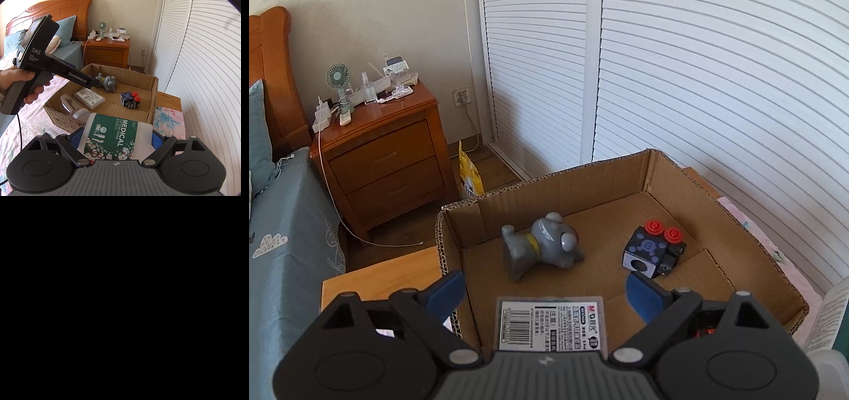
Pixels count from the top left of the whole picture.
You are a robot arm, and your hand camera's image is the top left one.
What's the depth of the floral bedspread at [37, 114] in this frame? 30.3 cm
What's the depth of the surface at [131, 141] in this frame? 11.2 cm
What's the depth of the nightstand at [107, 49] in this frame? 101.2 cm
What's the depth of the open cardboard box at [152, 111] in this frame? 25.1 cm
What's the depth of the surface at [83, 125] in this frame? 21.3 cm
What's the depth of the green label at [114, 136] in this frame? 11.4 cm
